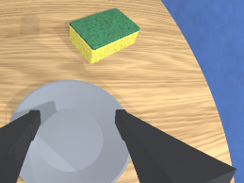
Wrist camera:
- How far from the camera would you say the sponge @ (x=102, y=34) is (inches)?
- It's 10.0 inches away.
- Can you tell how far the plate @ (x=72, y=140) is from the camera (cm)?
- The camera is 20.1 centimeters from the plate @ (x=72, y=140).
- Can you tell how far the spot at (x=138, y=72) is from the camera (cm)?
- I'd estimate 28.8 centimeters.
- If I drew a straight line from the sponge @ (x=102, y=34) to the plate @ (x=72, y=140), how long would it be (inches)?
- Somewhere around 6.3 inches.
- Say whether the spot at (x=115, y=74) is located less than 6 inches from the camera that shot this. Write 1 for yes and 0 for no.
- 0
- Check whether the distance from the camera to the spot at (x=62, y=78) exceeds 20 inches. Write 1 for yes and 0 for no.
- 0
